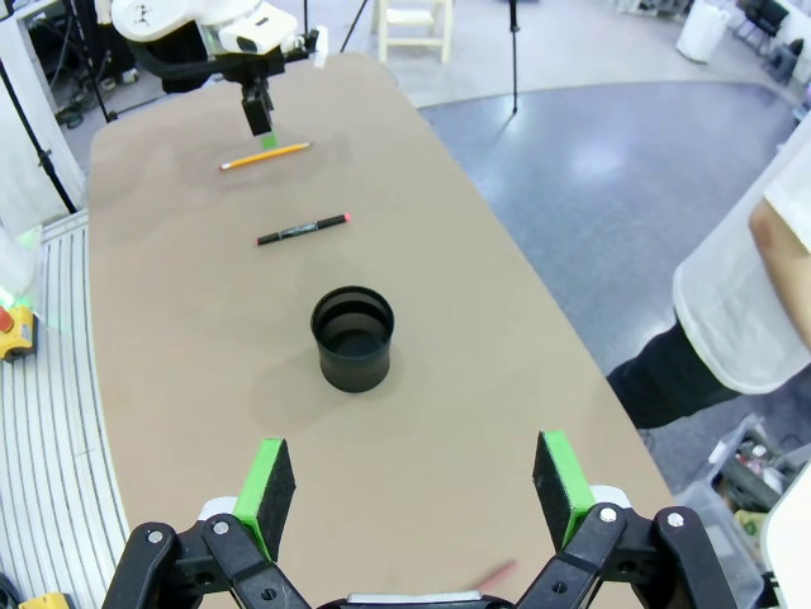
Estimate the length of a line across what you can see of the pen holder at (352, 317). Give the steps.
Real size ≈ 11.6 cm
Edges: (352, 287), (352, 391)
Size in the image = 391 - 287 = 104 px
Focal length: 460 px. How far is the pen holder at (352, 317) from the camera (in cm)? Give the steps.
Distance from the camera = focal length * real size / size in the image = 460 * 11.6 / 104 = 51.3 cm
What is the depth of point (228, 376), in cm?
51.6
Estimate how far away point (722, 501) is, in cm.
120.2
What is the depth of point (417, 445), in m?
0.496
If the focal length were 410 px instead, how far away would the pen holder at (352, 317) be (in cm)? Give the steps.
Distance from the camera = focal length * real size / size in the image = 410 * 11.6 / 104 = 45.7 cm
